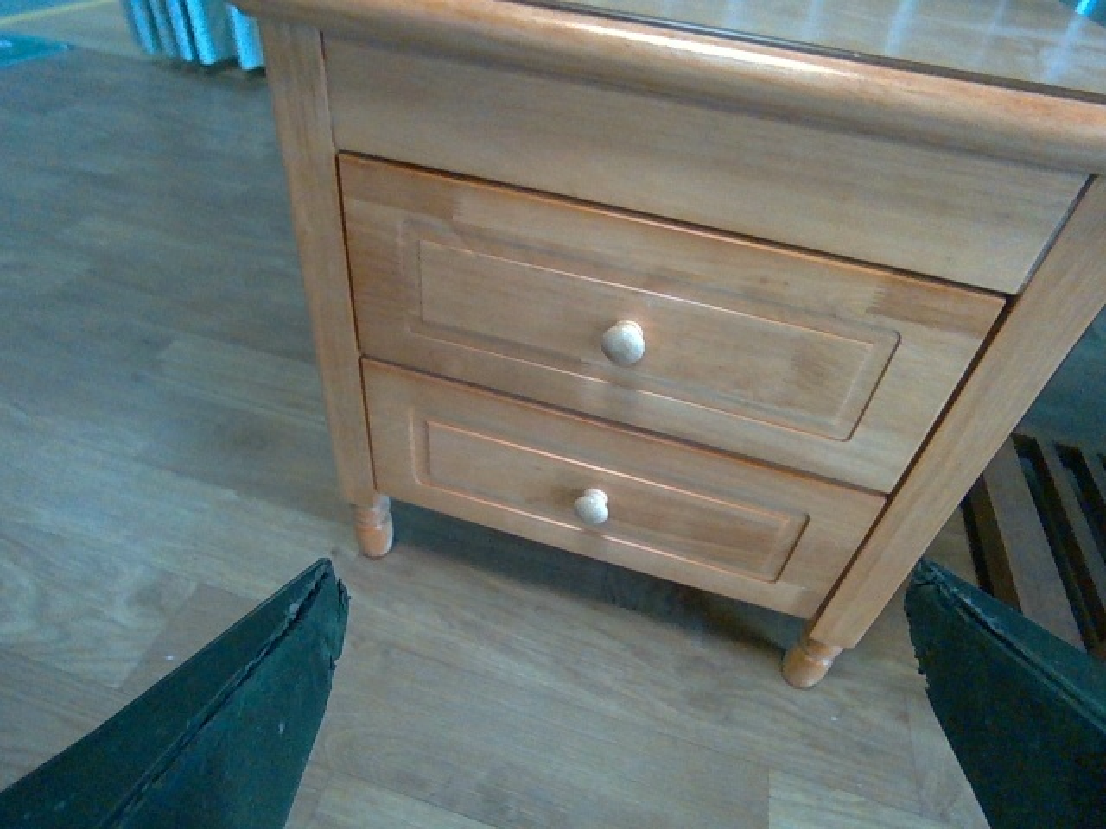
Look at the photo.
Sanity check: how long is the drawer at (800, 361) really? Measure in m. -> about 0.363 meters
